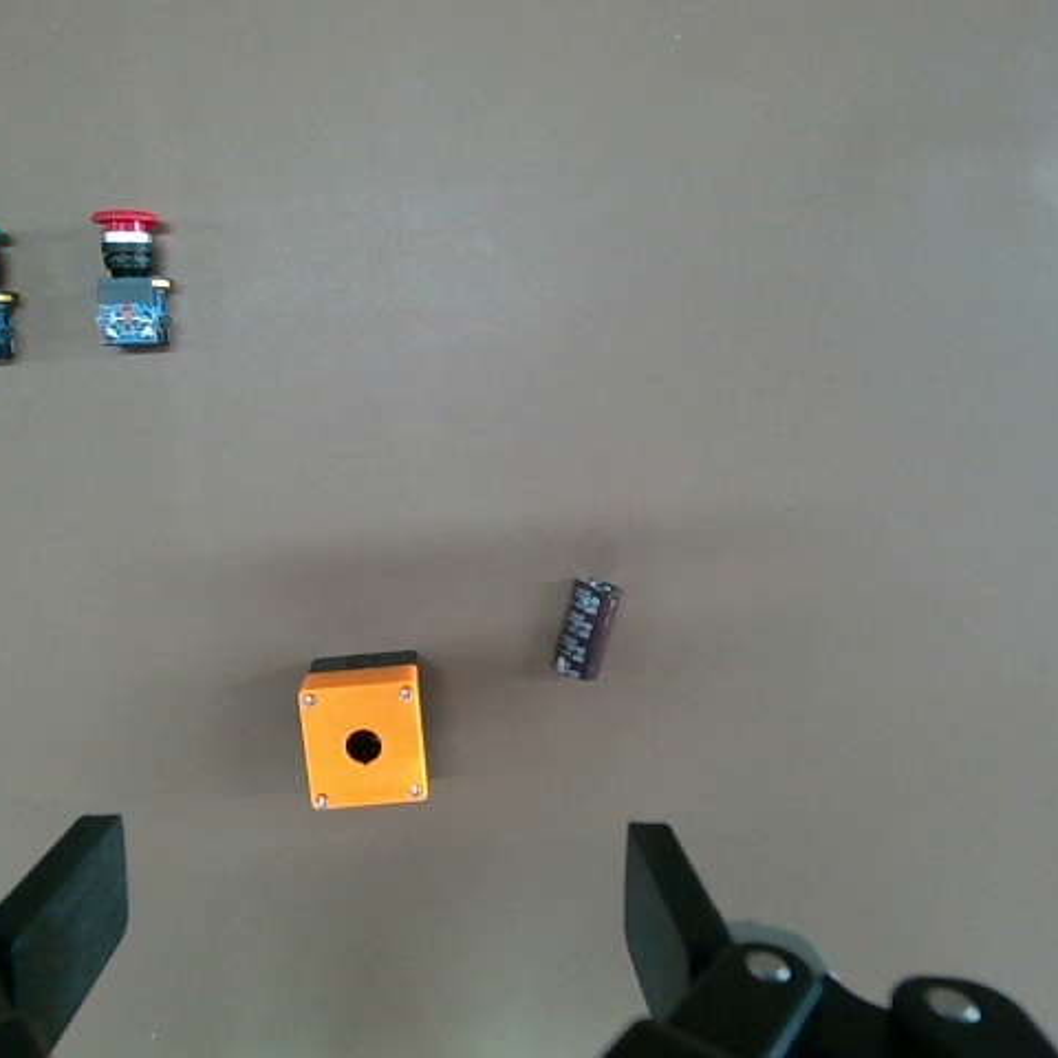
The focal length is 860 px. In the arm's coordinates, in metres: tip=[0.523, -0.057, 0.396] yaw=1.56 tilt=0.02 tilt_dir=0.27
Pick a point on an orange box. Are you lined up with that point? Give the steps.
Orange box: pixel (358, 704)
Where the gripper would land: (413, 538)
Offset right in the picture ~ -0.034 m
Offset up in the picture ~ -0.091 m
Picture right, in the arm's axes = (cos(yaw), sin(yaw)) = (cos(1.56), sin(1.56)) = (0.011, 1.000)
Picture up, in the arm's axes = (-sin(yaw), cos(yaw)) = (-1.000, 0.011)
Move = offset right * picture right + offset up * picture up = -0.034 * (0.011, 1.000) + (-0.091) * (-1.000, 0.011) = (0.091, -0.035) m
Target = tip + move = (0.523, -0.057) + (0.091, -0.035) = (0.614, -0.092) m
Distance to move = sqrt(0.091**2 + (-0.035)**2) = 0.097 m
Lined up (within 0.02 m)? 0.097 >= 0.02, so no
